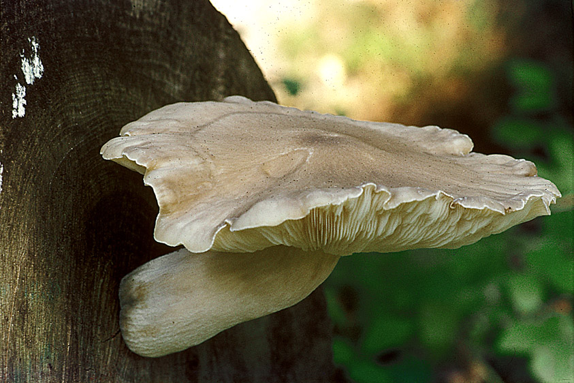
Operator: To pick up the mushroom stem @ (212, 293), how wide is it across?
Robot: 2.4 cm
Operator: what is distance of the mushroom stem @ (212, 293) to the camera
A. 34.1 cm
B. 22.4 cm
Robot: B
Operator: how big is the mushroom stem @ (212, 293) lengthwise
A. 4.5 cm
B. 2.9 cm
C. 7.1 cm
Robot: C
